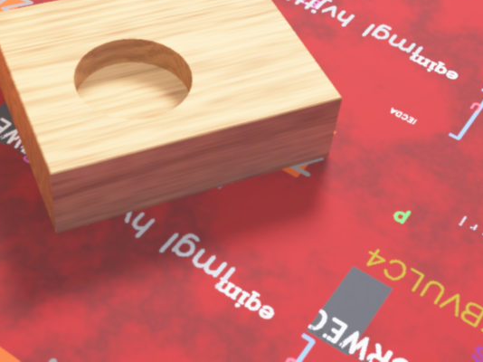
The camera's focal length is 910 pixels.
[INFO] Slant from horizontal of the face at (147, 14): 0°
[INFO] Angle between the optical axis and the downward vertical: 41°
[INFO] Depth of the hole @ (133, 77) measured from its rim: 0.012 m
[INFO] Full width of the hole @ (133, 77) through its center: 0.044 m
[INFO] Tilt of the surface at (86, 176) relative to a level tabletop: 90°
